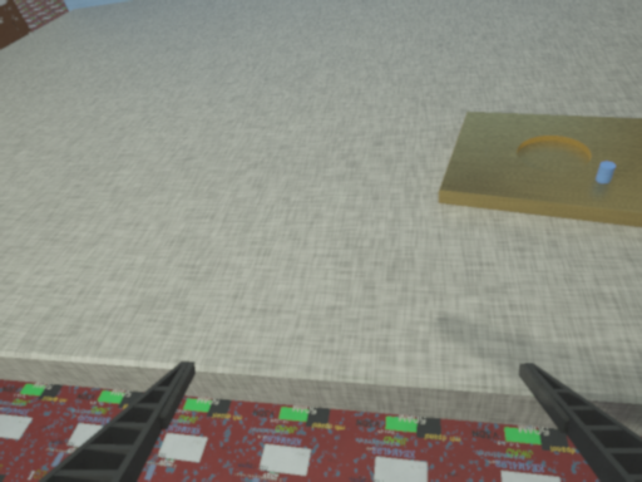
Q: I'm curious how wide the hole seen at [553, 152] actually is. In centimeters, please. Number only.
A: 4.0
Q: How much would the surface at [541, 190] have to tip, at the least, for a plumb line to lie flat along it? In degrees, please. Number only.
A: 90
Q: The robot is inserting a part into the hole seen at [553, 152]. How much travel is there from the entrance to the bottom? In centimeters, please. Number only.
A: 0.4
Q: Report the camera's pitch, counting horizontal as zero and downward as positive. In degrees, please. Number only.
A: 42
